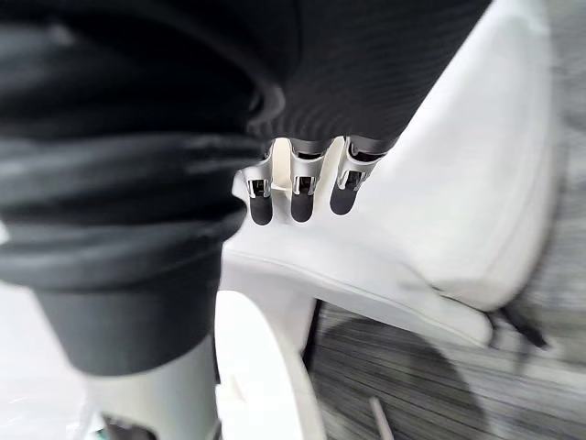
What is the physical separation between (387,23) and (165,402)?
9.4 centimetres

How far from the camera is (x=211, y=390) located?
7.9 cm

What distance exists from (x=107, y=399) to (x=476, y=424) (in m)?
0.72

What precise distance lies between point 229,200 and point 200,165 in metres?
0.01

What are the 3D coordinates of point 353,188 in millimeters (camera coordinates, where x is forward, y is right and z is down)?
(146, 37, -23)

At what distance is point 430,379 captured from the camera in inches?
25.25

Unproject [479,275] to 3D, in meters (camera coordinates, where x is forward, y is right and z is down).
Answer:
(0.403, 0.285, 0.064)

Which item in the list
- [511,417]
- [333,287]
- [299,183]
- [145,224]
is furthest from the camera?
[511,417]

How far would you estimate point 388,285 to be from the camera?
0.37 metres

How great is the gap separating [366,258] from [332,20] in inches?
13.90

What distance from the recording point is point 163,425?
0.224ft

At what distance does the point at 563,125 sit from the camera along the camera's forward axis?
576 millimetres

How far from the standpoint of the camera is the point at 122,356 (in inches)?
2.38

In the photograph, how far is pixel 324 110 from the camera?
68mm

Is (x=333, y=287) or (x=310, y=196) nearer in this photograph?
(x=310, y=196)

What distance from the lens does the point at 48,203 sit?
0.148ft

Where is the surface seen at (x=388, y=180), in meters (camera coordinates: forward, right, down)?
(0.402, 0.152, -0.075)

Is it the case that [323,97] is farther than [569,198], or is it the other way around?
[569,198]

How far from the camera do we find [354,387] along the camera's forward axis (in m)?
0.80

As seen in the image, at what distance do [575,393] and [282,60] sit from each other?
0.69 m

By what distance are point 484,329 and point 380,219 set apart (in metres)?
0.33

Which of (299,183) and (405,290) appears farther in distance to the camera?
(405,290)

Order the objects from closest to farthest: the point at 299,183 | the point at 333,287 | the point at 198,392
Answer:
the point at 198,392, the point at 299,183, the point at 333,287
